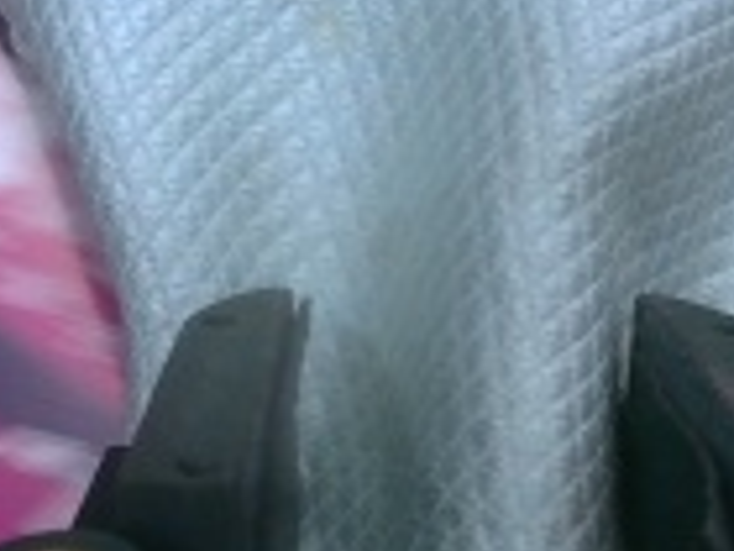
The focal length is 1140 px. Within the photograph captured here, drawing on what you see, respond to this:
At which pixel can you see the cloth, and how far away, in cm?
[479,76], 10.2 cm

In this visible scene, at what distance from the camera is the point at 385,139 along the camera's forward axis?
4.18 inches

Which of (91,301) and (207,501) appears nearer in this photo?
(207,501)

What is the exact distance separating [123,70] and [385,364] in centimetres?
3.8

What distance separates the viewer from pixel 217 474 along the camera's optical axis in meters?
0.069

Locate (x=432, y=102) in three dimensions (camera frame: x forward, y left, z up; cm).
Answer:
(10.4, -0.6, 1.6)

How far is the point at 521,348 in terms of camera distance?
0.093 m

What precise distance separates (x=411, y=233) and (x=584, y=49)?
0.071ft

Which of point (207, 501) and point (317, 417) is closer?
point (207, 501)

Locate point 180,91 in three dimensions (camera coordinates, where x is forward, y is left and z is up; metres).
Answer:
(0.109, 0.018, 0.017)

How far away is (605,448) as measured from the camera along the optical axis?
0.093 metres

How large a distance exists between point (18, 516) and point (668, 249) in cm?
6.6

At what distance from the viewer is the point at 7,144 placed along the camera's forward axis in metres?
0.124

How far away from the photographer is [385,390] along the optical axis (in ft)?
0.321

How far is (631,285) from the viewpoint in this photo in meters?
0.100

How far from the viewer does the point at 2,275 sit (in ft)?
0.392
